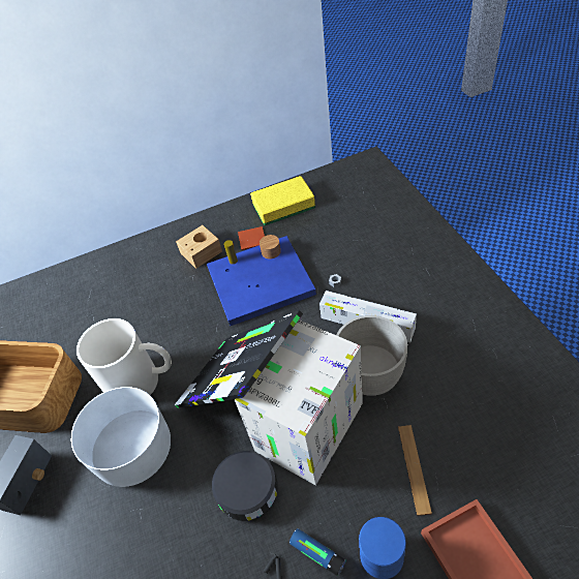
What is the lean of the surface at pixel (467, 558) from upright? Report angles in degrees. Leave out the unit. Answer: 90
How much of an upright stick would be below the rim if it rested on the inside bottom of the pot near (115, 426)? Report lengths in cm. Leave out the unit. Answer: 6.6
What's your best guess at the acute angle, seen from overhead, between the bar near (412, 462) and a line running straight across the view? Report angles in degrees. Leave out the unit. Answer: 86
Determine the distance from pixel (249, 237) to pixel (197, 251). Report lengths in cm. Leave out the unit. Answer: 10.9
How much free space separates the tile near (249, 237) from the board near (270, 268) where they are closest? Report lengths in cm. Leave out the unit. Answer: 1.1
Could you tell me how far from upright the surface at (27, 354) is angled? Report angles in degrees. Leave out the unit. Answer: 0
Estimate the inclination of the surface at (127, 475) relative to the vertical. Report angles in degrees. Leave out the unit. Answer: 2
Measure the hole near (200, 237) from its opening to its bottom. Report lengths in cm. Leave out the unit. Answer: 2.1
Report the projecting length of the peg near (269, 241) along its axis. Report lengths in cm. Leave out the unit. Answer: 2.6
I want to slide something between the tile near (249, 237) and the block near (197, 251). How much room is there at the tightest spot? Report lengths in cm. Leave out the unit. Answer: 3.6
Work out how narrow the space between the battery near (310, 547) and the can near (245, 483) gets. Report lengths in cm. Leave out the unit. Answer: 4.8
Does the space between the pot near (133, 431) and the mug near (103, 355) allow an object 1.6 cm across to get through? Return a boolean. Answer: false
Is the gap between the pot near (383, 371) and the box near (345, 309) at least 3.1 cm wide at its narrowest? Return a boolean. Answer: false
